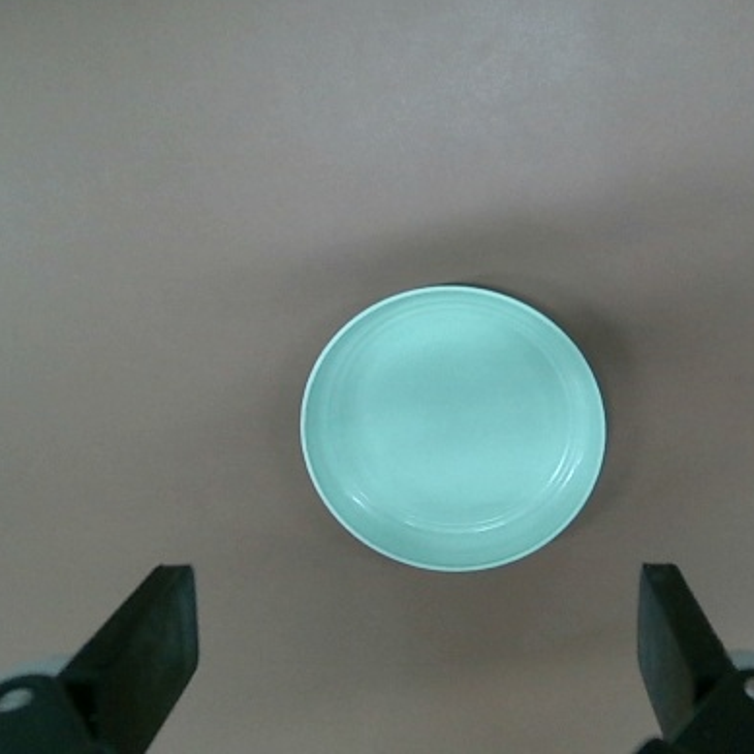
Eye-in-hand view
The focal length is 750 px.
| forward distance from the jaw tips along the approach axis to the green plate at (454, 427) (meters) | 0.335 |
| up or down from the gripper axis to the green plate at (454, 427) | down |
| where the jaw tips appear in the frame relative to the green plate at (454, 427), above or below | below |
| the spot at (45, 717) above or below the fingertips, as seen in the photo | below |
